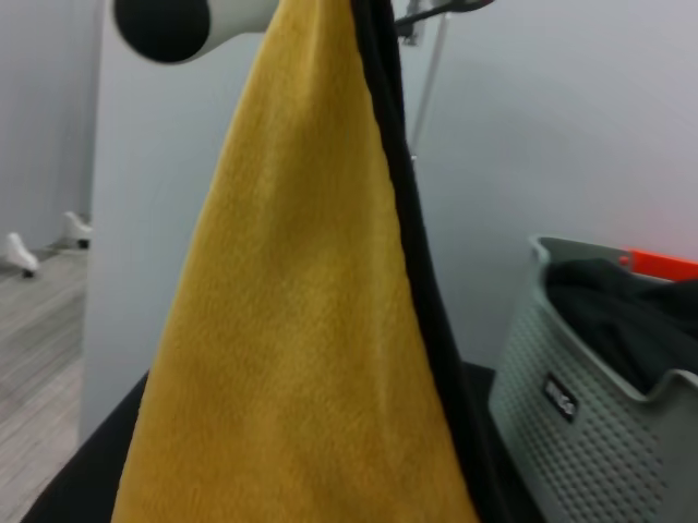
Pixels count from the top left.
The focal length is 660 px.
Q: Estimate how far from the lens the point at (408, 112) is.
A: Roughly 71.1 centimeters.
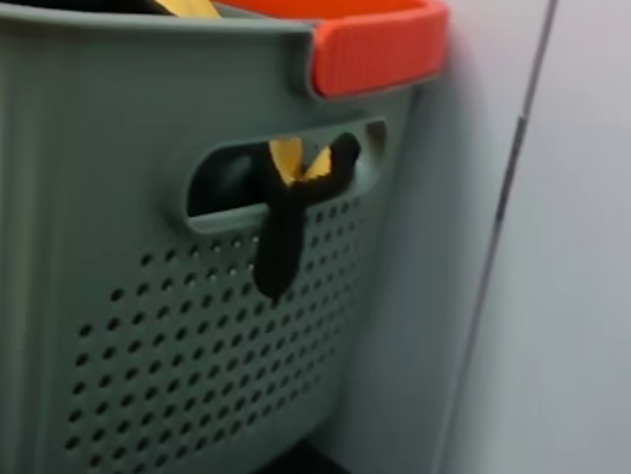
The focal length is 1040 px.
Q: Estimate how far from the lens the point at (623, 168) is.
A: Roughly 41.6 centimeters.
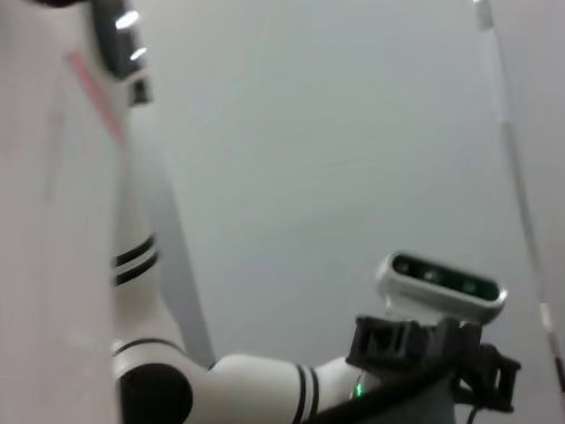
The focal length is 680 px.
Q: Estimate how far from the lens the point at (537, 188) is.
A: Roughly 71.1 centimeters.
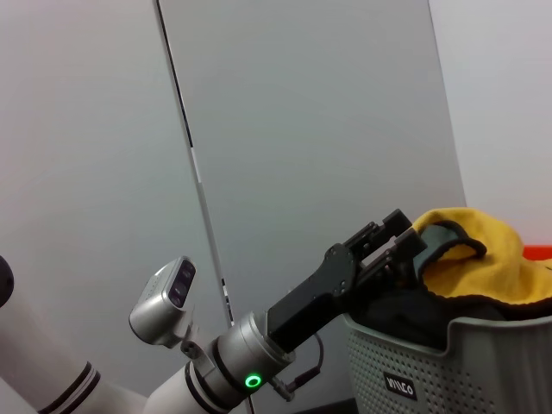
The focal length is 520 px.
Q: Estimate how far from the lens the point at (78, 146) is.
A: Roughly 73.3 centimeters.
